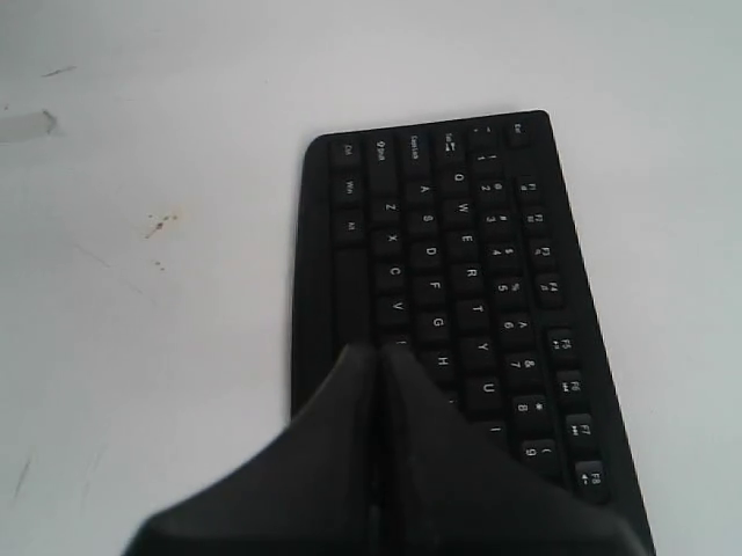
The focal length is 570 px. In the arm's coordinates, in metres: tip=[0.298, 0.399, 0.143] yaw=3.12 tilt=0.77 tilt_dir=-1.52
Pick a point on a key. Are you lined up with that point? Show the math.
Key: pixel (379, 144)
Going straight down, the gripper lands at: (390, 462)
Offset right in the image ≈ -0.005 m
Offset up in the image ≈ 0.165 m
Image right, in the arm's axes = (cos(yaw), sin(yaw)) = (cos(3.12), sin(3.12)) = (-1.000, 0.022)
Image up, in the arm's axes = (-sin(yaw), cos(yaw)) = (-0.022, -1.000)
Move = offset right * image right + offset up * image up = -0.005 * (-1.000, 0.022) + 0.165 * (-0.022, -1.000) = (0.001, -0.165) m
Goal = tip + move = (0.298, 0.399) + (0.001, -0.165) = (0.299, 0.234) m
Length of the move = sqrt(0.001^2 + (-0.165)^2) = 0.165 m
Lined up (within 0.02 m)? 0.165 >= 0.02, so no
